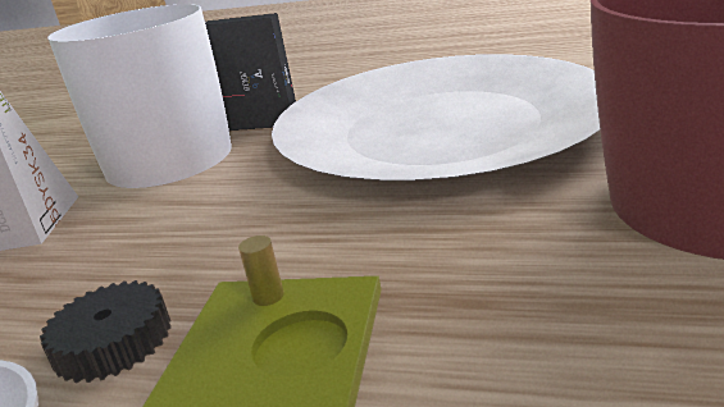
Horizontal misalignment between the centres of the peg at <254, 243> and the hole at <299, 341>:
4cm
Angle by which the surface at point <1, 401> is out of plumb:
42°
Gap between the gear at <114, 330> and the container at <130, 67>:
15cm
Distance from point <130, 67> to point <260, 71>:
12cm
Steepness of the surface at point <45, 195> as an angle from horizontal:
90°
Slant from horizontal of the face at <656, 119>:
85°
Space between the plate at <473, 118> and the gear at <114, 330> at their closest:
12cm
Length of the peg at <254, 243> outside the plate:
3cm
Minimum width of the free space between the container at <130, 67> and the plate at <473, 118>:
4cm
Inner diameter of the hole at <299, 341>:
4cm
